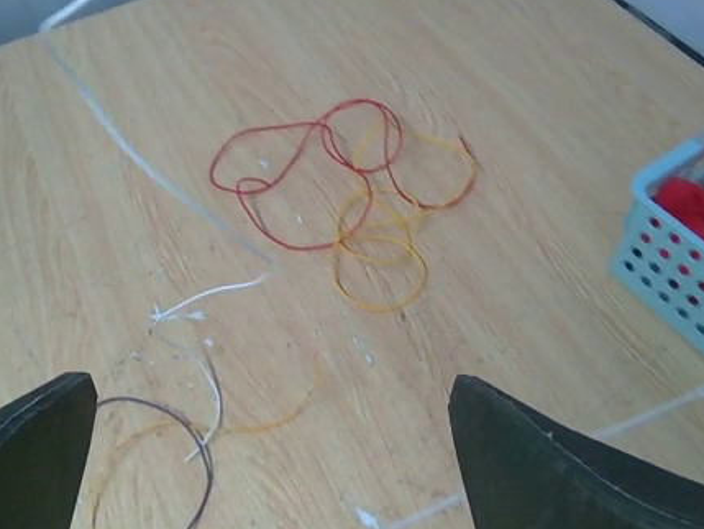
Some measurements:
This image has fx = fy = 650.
[request] Does the camera see point <566, 81> from a shorter distance than point <176, 337>?
[reply] No.
[request] Measure how much further back point <598, 189> is relative to point <434, 365>.
[reply] 9.1 centimeters.
[request] Depth of point <645, 117> from the viewer?
[reply] 56.8 centimeters.
[request] Say the depth of point <475, 79>.
[reply] 60.1 centimeters.
[request] What is the depth value of point <215, 211>?
[reply] 50.9 centimeters.
